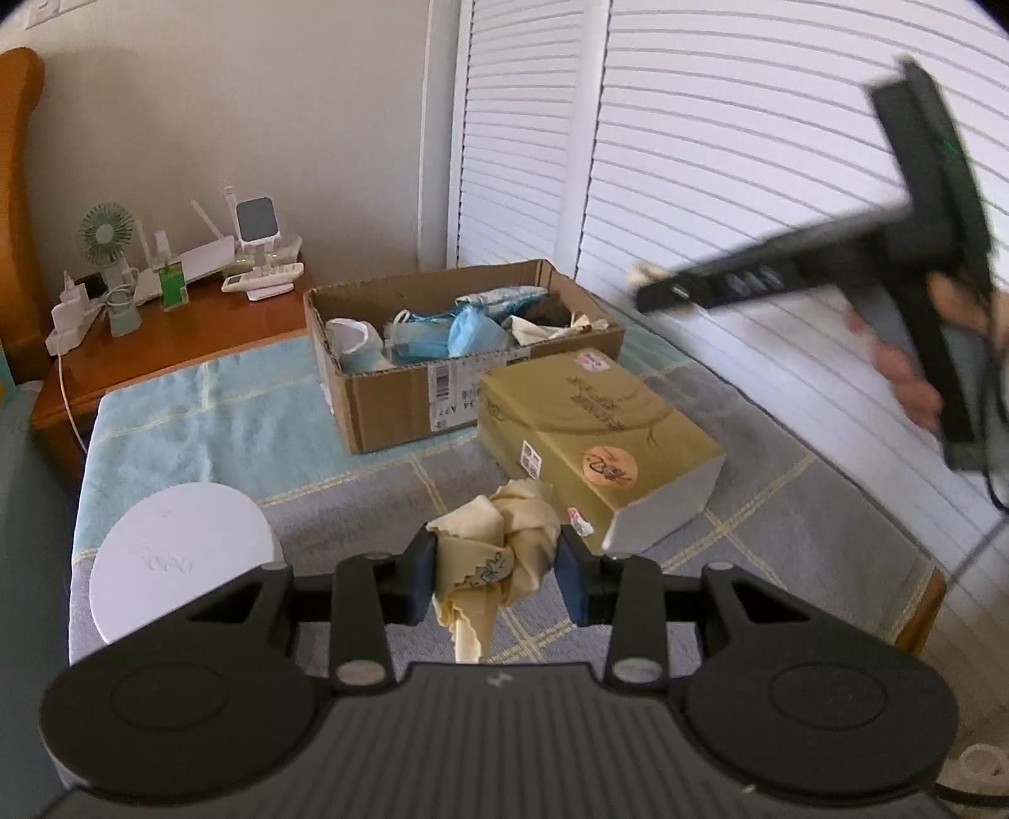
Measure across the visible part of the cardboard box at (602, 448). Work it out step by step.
Real span ≈ 14.8 cm
Endpoints: (511, 366), (684, 523)
Span in pixels = √((684 − 511)² + (523 − 366)²) = 234 px
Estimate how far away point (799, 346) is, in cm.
36.0
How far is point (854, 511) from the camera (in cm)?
29.1
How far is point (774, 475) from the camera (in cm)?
31.9
